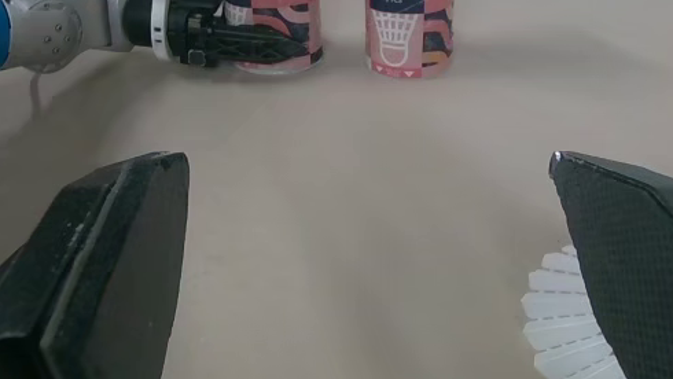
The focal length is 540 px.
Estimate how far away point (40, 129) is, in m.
0.354
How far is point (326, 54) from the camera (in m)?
0.424
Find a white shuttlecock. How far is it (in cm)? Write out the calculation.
Location: (396, 28)
Edge pixels: (391, 66), (395, 14)
Size in the image = √((395 - 391)² + (66 - 14)²) = 52 px
Physical size ≈ 3.8 cm
Distance = focal length × physical size / size in the image = 540 × 3.8 / 52 = 39.5 cm
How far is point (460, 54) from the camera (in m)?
0.412
